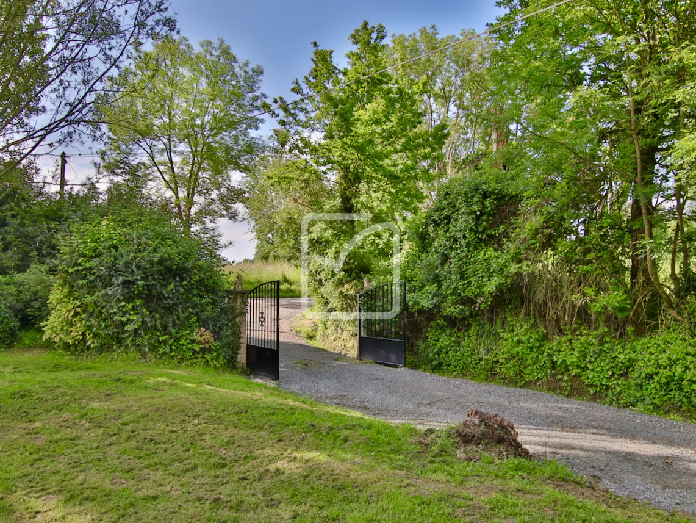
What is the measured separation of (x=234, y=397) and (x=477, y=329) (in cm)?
502

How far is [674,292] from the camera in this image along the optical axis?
264 inches

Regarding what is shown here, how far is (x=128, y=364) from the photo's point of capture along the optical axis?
760cm

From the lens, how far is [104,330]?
8.03m

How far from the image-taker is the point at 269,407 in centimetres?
525

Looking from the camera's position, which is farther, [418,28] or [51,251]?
[418,28]

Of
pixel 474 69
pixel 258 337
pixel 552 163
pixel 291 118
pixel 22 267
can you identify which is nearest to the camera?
pixel 552 163

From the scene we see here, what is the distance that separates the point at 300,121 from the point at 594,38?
791 centimetres

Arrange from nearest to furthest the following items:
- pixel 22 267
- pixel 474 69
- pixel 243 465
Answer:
pixel 243 465 < pixel 22 267 < pixel 474 69

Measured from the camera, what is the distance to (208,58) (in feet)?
51.0

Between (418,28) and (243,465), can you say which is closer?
(243,465)

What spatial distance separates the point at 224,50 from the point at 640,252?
14.1 m

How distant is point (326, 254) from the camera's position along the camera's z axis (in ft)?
41.3

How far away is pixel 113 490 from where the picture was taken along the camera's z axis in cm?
313

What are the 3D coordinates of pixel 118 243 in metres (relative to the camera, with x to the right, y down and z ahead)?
(-4.05, -0.32, 8.20)

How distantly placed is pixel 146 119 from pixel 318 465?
13.7 m

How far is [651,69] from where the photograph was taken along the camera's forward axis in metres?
5.98

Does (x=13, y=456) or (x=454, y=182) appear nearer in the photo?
(x=13, y=456)

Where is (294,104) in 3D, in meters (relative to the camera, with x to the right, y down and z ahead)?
(-1.51, -4.43, 13.07)

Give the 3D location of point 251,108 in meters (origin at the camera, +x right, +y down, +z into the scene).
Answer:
(-3.32, -5.24, 15.88)

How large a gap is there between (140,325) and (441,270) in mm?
5739

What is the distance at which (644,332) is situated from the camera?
7.08 meters

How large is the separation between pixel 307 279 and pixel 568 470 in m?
9.63
